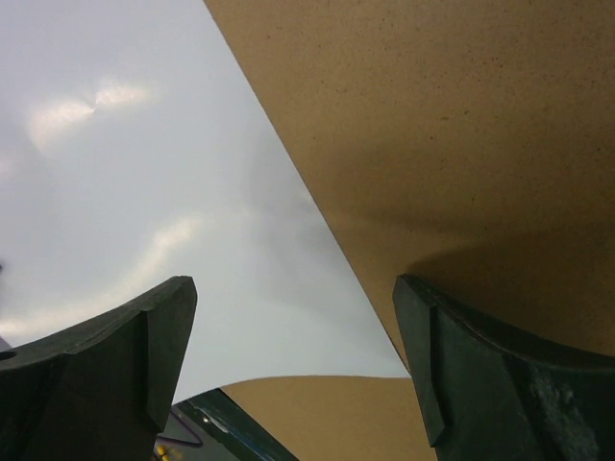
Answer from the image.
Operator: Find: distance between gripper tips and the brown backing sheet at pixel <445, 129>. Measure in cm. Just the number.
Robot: 7.8
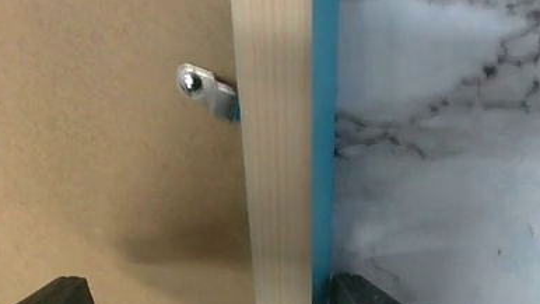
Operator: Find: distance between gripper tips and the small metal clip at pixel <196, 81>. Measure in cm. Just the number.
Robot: 5.6
